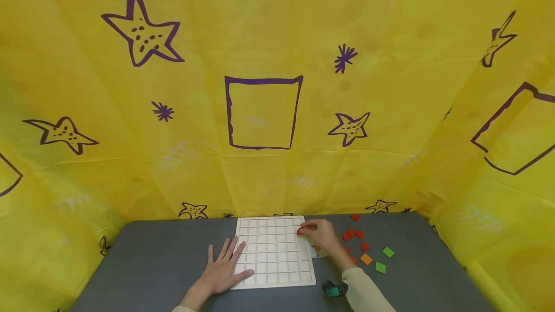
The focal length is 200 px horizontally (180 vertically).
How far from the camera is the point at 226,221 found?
66.9cm

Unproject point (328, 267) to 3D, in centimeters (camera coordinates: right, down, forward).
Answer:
(13.0, 33.9, 54.9)

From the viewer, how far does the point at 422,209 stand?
0.730 meters

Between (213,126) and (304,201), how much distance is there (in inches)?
15.59

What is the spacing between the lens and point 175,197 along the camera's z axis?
611 mm

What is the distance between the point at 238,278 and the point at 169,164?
0.368 m

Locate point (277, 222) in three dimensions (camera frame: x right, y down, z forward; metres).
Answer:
(-0.011, 0.249, 0.672)

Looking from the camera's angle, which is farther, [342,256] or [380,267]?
[380,267]

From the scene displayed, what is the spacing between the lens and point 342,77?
401 millimetres

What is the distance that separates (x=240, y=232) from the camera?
2.080 feet

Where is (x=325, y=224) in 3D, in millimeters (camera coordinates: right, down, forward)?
(122, 212, 556)

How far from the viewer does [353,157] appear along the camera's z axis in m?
0.549

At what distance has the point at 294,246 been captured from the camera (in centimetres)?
60.9

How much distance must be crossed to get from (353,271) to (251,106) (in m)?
0.450

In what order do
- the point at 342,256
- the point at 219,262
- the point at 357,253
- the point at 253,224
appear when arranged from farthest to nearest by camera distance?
1. the point at 253,224
2. the point at 357,253
3. the point at 219,262
4. the point at 342,256

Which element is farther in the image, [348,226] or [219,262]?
[348,226]

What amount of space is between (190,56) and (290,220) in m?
0.578

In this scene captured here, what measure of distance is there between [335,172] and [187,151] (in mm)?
406

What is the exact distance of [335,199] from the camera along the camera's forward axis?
673mm

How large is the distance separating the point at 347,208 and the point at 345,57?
0.534m

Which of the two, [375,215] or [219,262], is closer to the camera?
[219,262]

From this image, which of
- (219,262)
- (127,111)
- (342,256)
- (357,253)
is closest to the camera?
(127,111)

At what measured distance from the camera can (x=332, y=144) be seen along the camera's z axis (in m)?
0.512
